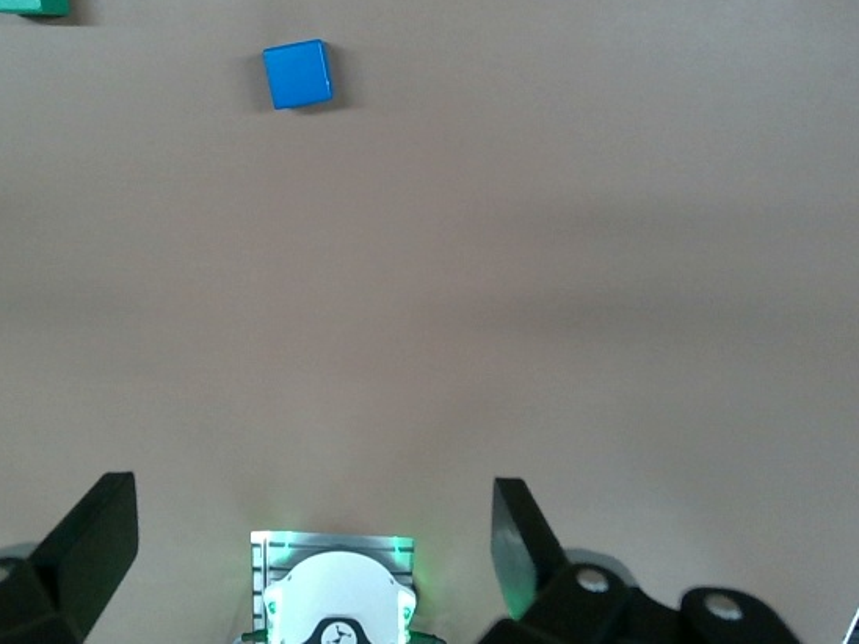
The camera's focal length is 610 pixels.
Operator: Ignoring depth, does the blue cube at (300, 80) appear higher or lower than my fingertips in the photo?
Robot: higher
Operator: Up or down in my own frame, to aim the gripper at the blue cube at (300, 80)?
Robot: up
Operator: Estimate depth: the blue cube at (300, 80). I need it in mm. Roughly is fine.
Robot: 509 millimetres
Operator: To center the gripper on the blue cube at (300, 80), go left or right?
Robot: left
